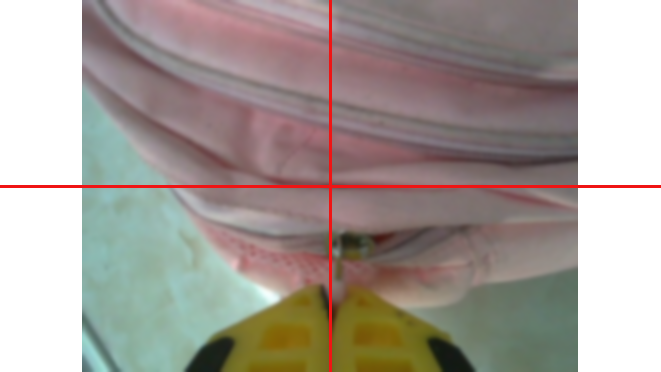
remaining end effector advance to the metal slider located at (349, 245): 1.3 centimeters
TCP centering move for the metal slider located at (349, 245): 0.6 centimeters right / 1.3 centimeters up
